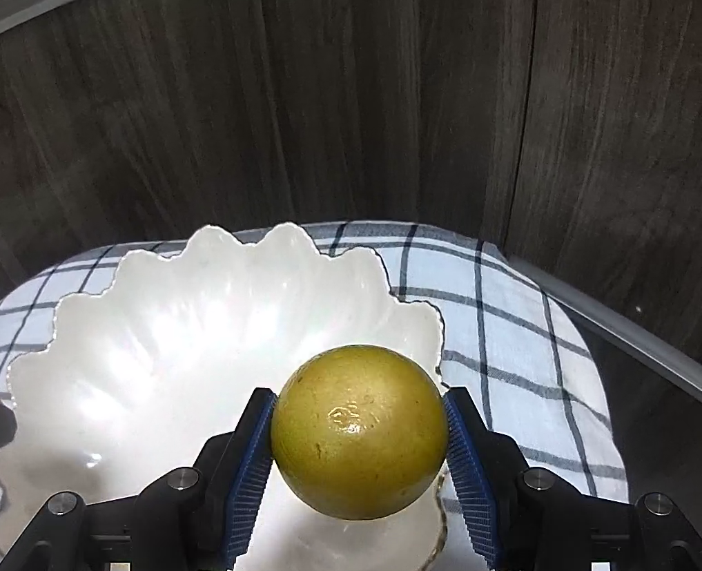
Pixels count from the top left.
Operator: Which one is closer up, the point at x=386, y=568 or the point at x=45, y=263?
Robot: The point at x=386, y=568
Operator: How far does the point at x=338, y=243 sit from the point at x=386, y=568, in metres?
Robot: 0.271 m
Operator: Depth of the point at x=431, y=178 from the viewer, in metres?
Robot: 0.445 m
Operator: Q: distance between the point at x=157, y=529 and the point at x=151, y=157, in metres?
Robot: 0.534 m
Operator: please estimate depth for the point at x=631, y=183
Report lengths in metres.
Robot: 0.276 m
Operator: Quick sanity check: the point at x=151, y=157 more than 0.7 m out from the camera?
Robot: No
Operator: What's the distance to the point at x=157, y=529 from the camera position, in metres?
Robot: 0.057 m
